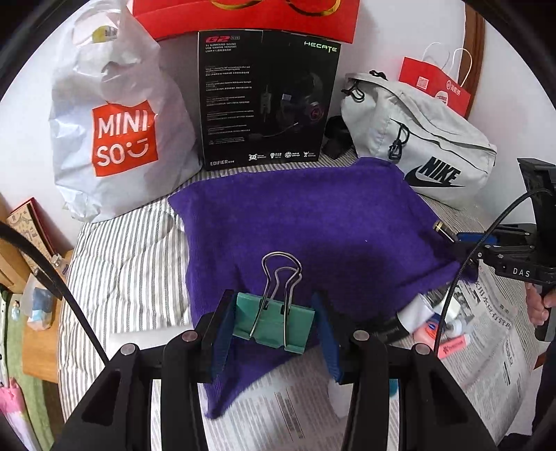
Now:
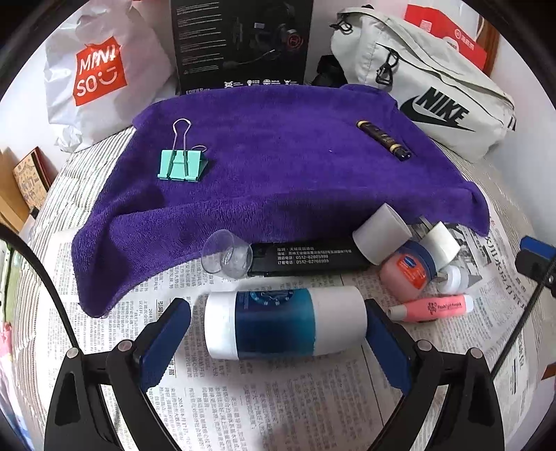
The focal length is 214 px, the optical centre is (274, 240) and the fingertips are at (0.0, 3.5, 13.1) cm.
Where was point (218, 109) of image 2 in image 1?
[261, 196]
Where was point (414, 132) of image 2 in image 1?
[419, 204]
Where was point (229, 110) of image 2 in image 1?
[270, 196]
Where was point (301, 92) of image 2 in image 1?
[329, 175]
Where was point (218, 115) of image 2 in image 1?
[261, 201]
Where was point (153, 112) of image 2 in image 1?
[198, 198]
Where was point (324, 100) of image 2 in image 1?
[347, 180]
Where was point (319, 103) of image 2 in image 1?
[344, 184]
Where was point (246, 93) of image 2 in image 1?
[284, 178]
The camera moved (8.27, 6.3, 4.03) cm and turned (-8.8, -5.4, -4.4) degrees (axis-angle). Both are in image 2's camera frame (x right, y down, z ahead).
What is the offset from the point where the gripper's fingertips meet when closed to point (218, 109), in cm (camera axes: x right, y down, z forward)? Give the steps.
Match in image 1: (261, 196)
Lens distortion: too large to triangulate
Depth by eye ≈ 22.3 cm
Right of the camera ≈ -7.0 cm
Down from the camera ≈ -16.4 cm
From the fingertips = (right, down, depth) - fingertips = (-7.0, -16.4, 22.3) - (0.0, 3.5, 13.1) = (-7.0, -19.9, 9.2) cm
Is that point where the fingertips would close? no
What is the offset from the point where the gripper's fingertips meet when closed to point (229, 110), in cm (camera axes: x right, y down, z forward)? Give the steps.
Match in image 1: (270, 196)
Lens distortion: too large to triangulate
Depth by eye ≈ 22.6 cm
Right of the camera ≈ -5.7 cm
Down from the camera ≈ -16.4 cm
From the fingertips = (right, down, depth) - fingertips = (-5.7, -16.4, 22.6) - (0.0, 3.5, 13.1) = (-5.7, -19.9, 9.5) cm
Is that point where the fingertips would close? no
